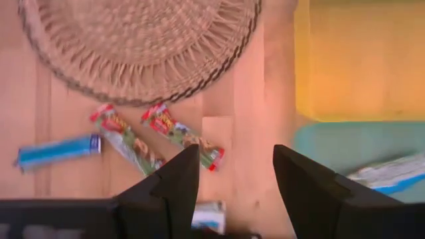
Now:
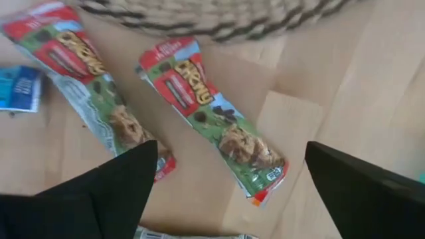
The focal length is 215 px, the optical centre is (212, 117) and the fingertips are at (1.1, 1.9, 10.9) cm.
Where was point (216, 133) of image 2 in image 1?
[179, 139]
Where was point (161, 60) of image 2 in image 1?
[150, 115]
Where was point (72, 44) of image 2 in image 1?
[114, 118]
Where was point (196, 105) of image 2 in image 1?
[168, 129]
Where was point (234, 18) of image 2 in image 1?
[177, 91]
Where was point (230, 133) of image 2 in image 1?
[186, 137]
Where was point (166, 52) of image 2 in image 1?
[152, 111]
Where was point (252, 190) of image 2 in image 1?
[205, 164]
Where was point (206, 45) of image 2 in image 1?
[169, 104]
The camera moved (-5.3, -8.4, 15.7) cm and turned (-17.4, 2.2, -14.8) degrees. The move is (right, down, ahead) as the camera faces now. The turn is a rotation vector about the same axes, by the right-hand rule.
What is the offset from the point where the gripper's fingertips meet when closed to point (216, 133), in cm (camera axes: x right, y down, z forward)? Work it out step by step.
In image 1: (179, 139)
Lens distortion: small
Corrected for the turn = (179, 139) rotated by (17.4, -2.2, 14.8) degrees = (174, 63)
Shift in y = 63 - 133 = -70 px
Pixels from centre = 63 - 117 = -54 px
Depth = (focal length · move down - pixels from centre · move ahead) / shift = (215 · (-8.4) - (-54) · 15.7) / (-70) = (-1806 - (-847.8)) / (-70) = -958.2 / (-70) = 13.7 cm
Right of the camera = (x - centre x) · depth / focal length = (216 - 212) · 13.7 / 215 = 0.3 cm
Down from the camera = (y - centre y) · depth / focal length = (133 - 117) · 13.7 / 215 = 1.0 cm
From the fingertips = (right, down, depth) - fingertips = (0.3, 1.0, 13.7) - (1.1, 1.9, 10.9) = (-0.8, -0.9, 2.8) cm
Is that point where the fingertips would close? no
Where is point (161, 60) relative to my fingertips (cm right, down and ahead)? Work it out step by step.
In image 1: (150, 115)
Lens distortion: small
Corrected for the turn = (150, 115) rotated by (17.4, -2.2, 14.8) degrees = (148, 29)
Shift in y = 29 - 60 = -31 px
Pixels from centre = 29 - 117 = -88 px
Depth = (focal length · move down - pixels from centre · move ahead) / shift = (215 · (-8.4) - (-88) · 15.7) / (-31) = (-1806 - (-1381.6)) / (-31) = -424.4 / (-31) = 13.7 cm
Right of the camera = (x - centre x) · depth / focal length = (161 - 212) · 13.7 / 215 = -3.2 cm
Down from the camera = (y - centre y) · depth / focal length = (60 - 117) · 13.7 / 215 = -3.6 cm
From the fingertips = (right, down, depth) - fingertips = (-3.2, -3.6, 13.7) - (1.1, 1.9, 10.9) = (-4.3, -5.5, 2.8) cm
Is that point where the fingertips would close? no
